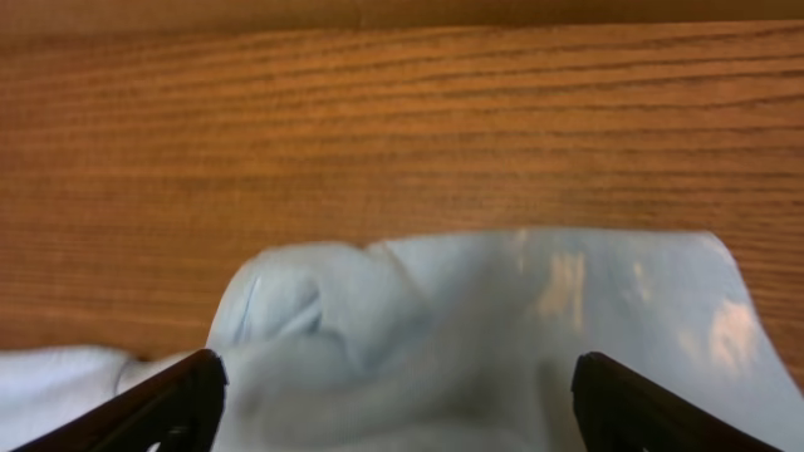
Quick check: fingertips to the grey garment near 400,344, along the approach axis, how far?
3 centimetres

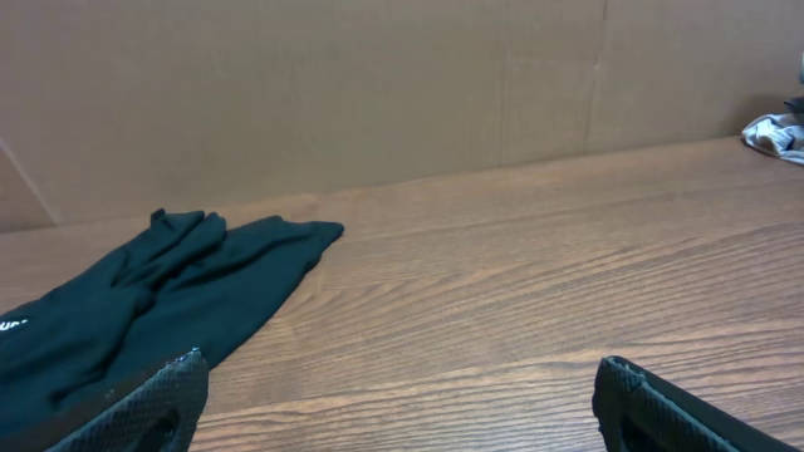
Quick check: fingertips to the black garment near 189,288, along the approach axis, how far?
26 centimetres

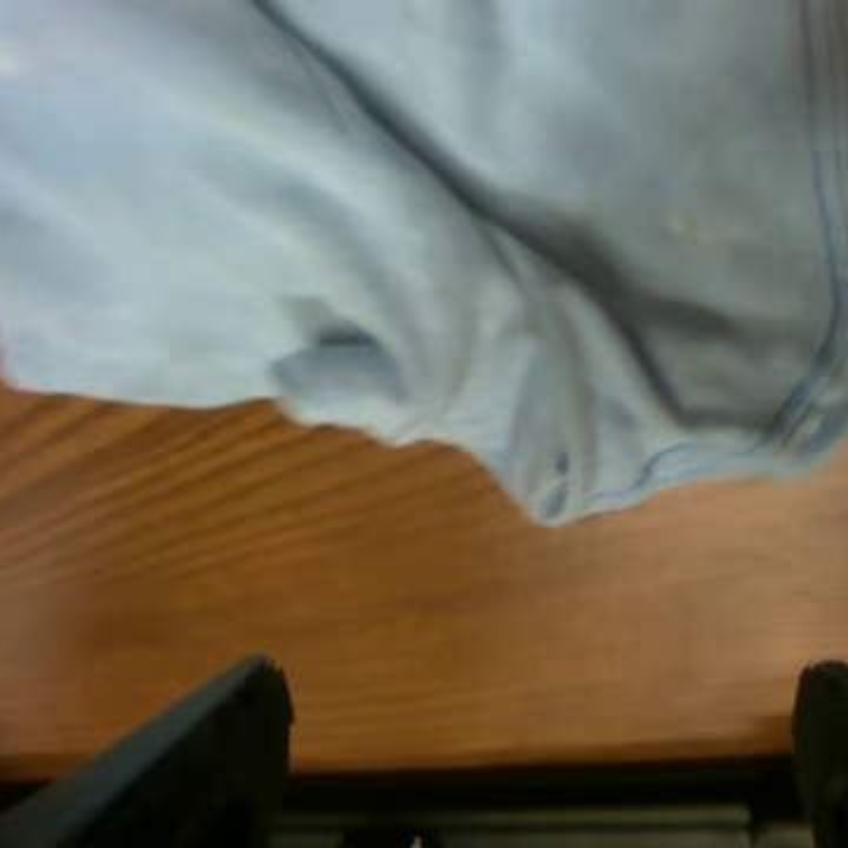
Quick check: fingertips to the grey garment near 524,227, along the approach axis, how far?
10 centimetres

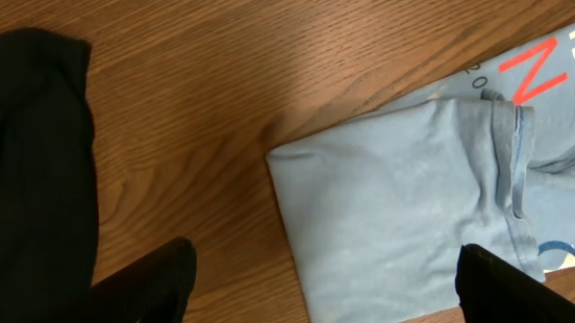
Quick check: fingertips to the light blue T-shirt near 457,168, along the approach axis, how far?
19 centimetres

